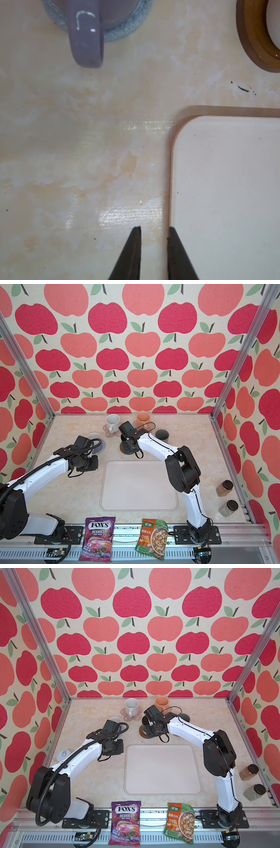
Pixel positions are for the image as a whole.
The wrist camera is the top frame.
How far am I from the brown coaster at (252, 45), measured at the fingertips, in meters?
Approximately 0.194m
